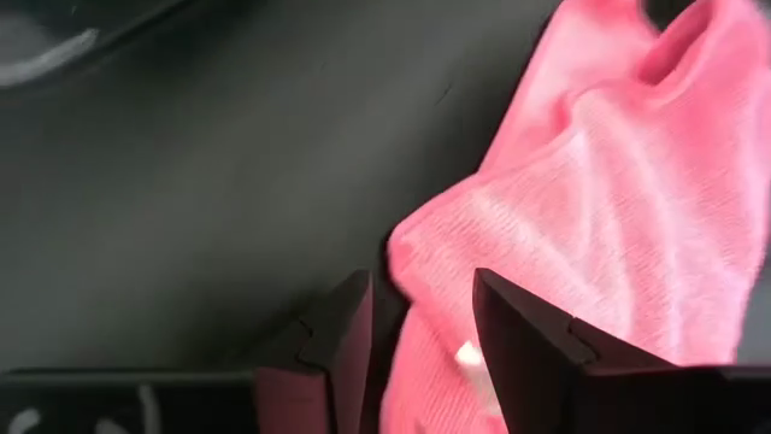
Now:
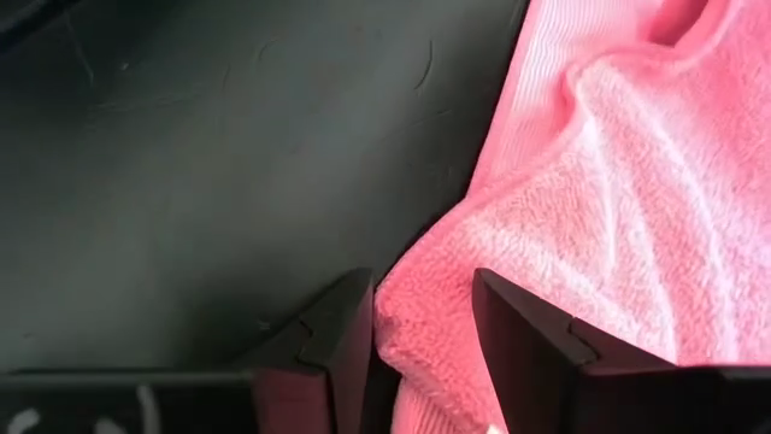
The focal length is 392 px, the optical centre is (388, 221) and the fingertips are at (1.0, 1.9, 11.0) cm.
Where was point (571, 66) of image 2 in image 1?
[568, 93]
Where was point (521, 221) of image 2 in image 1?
[514, 200]
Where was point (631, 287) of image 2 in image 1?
[599, 268]
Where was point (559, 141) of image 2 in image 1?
[553, 144]
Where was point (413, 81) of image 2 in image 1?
[434, 97]
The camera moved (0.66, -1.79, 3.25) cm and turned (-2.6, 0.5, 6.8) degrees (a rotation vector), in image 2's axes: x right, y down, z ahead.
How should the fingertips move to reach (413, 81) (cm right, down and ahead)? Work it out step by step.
Match in image 1: (434, 97)
Lens distortion: small
Without the rotation = (434, 97) rotated by (2.6, -0.5, -6.8) degrees = (415, 73)
Parallax in y = 73 - 81 = -8 px, too small to triangulate
Depth by eye: about 13.2 cm
Right of the camera = (x - centre x) * depth / focal length = (413 - 388) * 13.2 / 392 = 0.8 cm
Down from the camera = (y - centre y) * depth / focal length = (81 - 221) * 13.2 / 392 = -4.7 cm
From the fingertips = (right, down, depth) - fingertips = (0.8, -4.7, 13.2) - (1.0, 1.9, 11.0) = (-0.2, -6.6, 2.2) cm
Between the fingers? no
